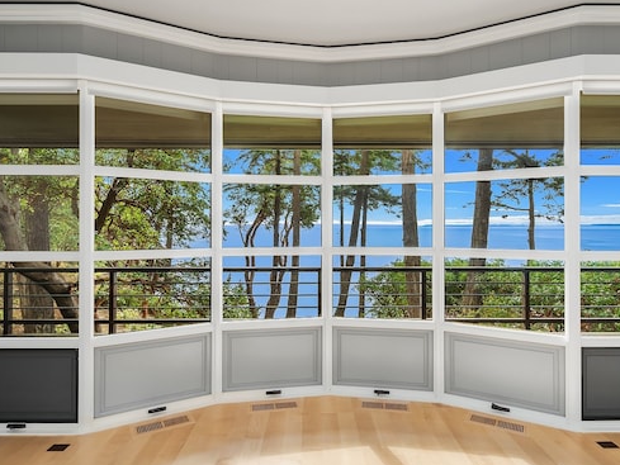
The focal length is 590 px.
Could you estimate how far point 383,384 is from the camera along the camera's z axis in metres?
5.03

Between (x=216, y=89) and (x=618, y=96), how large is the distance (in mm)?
3095

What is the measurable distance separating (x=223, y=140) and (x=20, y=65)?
62.4 inches

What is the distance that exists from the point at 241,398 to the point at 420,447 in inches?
67.1

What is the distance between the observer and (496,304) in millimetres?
4700

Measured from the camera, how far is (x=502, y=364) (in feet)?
14.9

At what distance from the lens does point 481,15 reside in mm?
4332

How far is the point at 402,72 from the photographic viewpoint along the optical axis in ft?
16.4

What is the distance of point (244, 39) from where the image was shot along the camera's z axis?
4881 mm

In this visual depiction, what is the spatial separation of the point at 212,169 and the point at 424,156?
1801 mm

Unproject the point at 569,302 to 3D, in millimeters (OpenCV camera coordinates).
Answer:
(1883, 505, 4205)

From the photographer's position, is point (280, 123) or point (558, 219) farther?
point (280, 123)

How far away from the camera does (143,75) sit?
4.42 metres

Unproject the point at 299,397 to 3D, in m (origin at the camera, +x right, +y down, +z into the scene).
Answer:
(-0.09, 1.42, 5.04)

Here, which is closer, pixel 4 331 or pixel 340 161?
pixel 4 331

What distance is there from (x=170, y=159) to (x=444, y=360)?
2791 mm

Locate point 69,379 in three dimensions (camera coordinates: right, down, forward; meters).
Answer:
(-1.72, 1.05, 4.20)

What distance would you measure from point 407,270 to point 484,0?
2.22 metres

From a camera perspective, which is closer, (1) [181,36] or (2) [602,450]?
(2) [602,450]

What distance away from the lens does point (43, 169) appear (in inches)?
168

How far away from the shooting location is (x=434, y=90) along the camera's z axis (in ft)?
15.8
